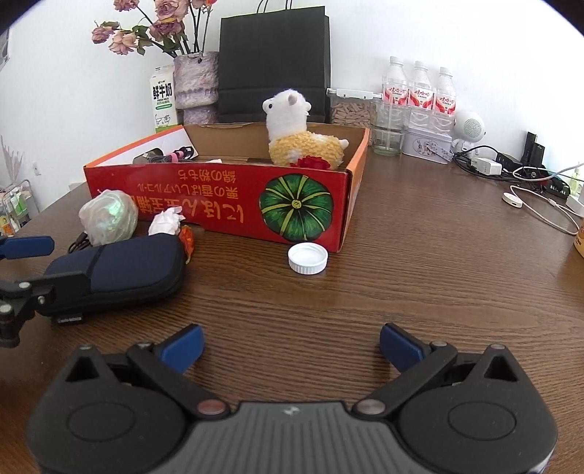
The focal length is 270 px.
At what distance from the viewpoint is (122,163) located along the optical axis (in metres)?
0.314

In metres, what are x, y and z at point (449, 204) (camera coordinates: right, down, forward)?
(0.214, -0.081, 0.319)

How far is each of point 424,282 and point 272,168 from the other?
147 millimetres

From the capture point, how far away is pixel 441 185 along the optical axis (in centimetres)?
37.6

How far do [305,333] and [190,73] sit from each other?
65.9 cm

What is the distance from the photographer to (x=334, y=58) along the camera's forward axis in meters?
0.523

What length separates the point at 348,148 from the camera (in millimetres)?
372

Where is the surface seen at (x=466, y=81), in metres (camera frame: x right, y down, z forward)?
(0.435, -0.457, 0.456)

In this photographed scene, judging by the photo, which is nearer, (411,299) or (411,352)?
(411,352)

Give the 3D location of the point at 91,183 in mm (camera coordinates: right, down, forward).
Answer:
(-259, -103, 267)

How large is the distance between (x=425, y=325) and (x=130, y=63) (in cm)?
104.5

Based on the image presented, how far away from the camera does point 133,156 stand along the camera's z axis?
332mm

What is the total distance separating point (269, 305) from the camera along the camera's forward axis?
18.1 cm

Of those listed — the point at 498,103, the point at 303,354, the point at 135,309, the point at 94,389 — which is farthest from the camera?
the point at 498,103

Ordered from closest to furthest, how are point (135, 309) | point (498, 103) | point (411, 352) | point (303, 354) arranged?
point (411, 352)
point (303, 354)
point (135, 309)
point (498, 103)

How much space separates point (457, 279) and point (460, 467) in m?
0.202

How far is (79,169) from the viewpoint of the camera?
0.911m

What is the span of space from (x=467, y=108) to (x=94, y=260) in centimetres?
78.9

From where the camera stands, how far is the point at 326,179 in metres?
0.186

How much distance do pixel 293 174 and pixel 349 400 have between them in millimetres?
153

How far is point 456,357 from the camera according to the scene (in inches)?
3.02

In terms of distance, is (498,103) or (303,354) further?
(498,103)
